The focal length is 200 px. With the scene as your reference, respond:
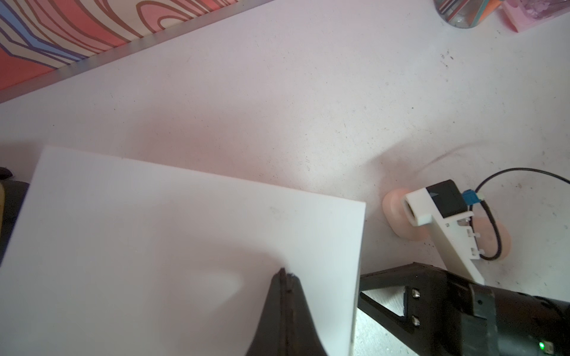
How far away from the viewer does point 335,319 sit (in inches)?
3.88

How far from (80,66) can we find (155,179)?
319mm

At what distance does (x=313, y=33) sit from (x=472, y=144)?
0.273 metres

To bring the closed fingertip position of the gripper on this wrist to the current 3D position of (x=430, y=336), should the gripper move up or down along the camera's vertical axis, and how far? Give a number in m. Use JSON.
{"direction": "down", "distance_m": 0.071}

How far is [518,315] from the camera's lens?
143mm

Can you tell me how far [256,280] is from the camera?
9.9 cm

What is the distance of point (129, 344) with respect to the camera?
9.4cm

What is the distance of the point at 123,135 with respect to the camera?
265 mm

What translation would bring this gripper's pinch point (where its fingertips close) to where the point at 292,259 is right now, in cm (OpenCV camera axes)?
(0.3, -1.1, 0.6)

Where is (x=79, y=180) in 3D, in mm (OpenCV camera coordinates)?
(-107, 2, 102)

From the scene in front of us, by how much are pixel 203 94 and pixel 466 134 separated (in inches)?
14.76

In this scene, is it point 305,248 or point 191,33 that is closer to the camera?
point 305,248

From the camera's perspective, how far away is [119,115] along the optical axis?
0.269m

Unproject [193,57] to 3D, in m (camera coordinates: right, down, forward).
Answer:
(-0.132, -0.158, 0.284)

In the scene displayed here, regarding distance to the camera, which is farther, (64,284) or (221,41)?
(221,41)

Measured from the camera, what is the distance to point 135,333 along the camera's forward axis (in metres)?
0.095

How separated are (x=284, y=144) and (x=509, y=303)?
24.1 centimetres

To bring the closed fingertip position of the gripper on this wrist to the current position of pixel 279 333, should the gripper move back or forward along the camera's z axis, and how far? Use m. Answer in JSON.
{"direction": "back", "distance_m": 0.031}

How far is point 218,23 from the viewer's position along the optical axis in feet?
0.952

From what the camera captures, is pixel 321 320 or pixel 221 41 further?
pixel 221 41

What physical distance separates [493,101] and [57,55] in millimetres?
624

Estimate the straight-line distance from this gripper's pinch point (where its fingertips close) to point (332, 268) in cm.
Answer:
2.5

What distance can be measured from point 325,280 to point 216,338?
0.058 m

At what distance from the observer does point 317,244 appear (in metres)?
0.103

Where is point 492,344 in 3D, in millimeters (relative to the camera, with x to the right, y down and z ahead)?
(147, 112, 141)
